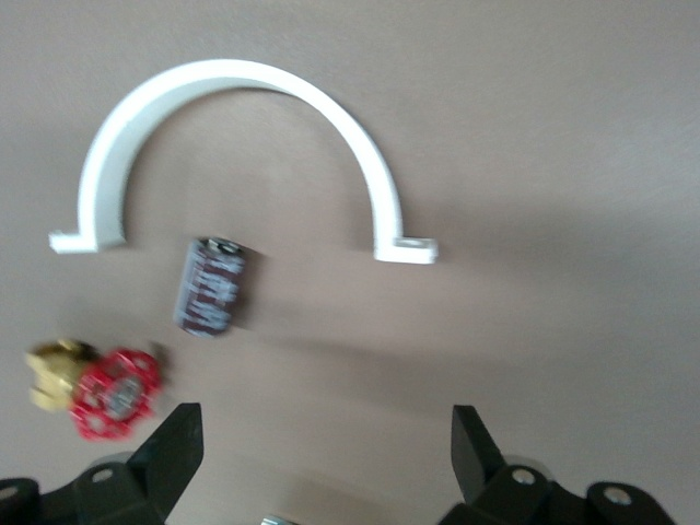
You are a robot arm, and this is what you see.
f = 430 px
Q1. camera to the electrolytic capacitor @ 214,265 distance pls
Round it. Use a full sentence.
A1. The distance between the lens and the electrolytic capacitor @ 214,265 is 8 inches.

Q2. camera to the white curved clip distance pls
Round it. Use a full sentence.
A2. The distance between the lens and the white curved clip is 8 inches.

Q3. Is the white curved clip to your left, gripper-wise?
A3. Yes

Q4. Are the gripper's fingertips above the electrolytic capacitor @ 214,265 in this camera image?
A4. No.

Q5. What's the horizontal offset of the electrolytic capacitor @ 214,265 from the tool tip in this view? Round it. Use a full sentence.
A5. The off-center distance of the electrolytic capacitor @ 214,265 from the gripper centerline is 2 inches to the left.

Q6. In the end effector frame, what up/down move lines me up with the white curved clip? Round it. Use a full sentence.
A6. The vertical component of the white curved clip's offset from the gripper axis, in the wrist image, is 5 inches up.

